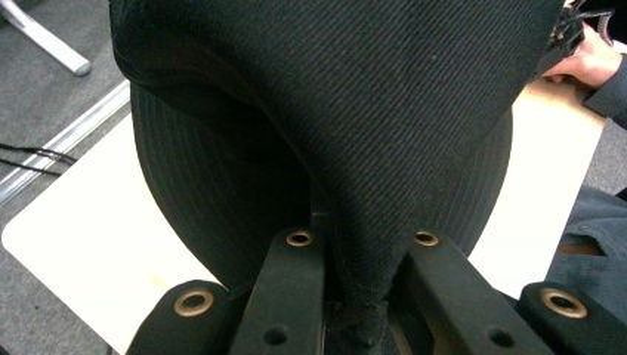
**Question:** Which of these two is further from the camera: the spot at pixel [22, 53], the black cloth seen at [355, 148]?
**Answer:** the spot at pixel [22, 53]

**Question:** How far does the spot at pixel [68, 90] lie from the point of view of this shot? (Unit: metres)
**Answer:** ~1.250m

**Question:** For this image, determine the depth of the spot at pixel [200, 268]. (Unit: metres)
**Answer:** ~0.398m

**Question:** Checking: how far is the black cloth seen at [355, 148] from the spot at pixel [456, 43]? (Unit: metres)
**Answer:** ~0.027m

